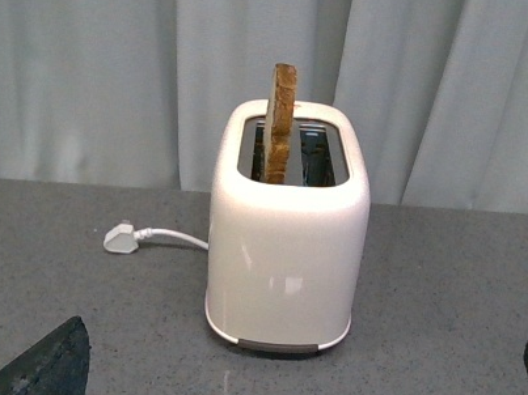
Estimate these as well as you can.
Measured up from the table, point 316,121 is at 17cm.
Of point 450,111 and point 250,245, point 450,111 is higher.
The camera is 35cm above the table.
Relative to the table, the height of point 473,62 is 20cm.
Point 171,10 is 23cm above the table.
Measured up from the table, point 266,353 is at 0cm.
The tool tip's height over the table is 28cm.
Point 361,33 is 23cm above the table.
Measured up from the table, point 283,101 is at 23cm.
